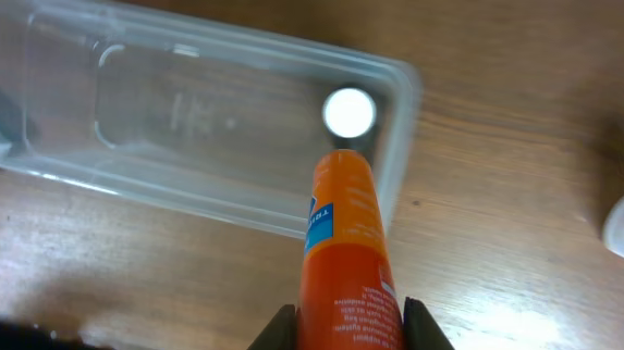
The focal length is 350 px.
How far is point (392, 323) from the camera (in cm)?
8.2
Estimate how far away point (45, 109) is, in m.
0.365
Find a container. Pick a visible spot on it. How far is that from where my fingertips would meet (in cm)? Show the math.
Where the fingertips would meet: pixel (334, 324), depth ≈ 9.5 cm
Container: pixel (156, 104), depth ≈ 35.2 cm
Forward = object depth − fingertip depth = 35.2 − 9.5 = 25.7 cm
Right of the fingertips ≈ -18.0 cm
Down from the fingertips ≈ -12.5 cm
Straight-line distance = √(forward² + right² + down²) = √(25.7² + (-18.0)² + (-12.5)²) = 33.8 cm
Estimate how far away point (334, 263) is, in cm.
9.4
